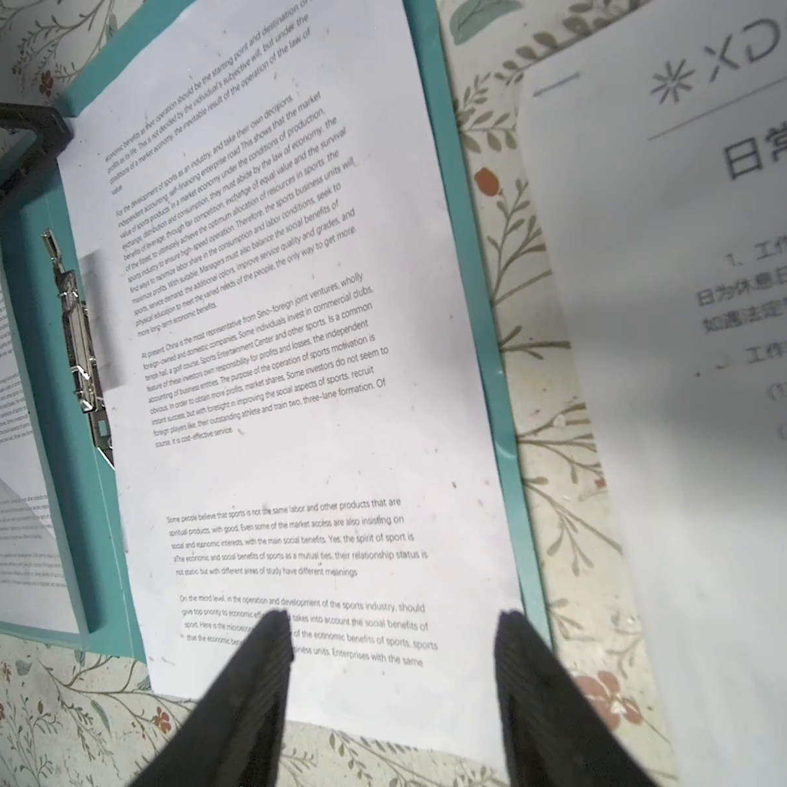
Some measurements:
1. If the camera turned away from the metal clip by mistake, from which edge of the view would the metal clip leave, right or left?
Left
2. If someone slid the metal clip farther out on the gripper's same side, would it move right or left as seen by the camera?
Left
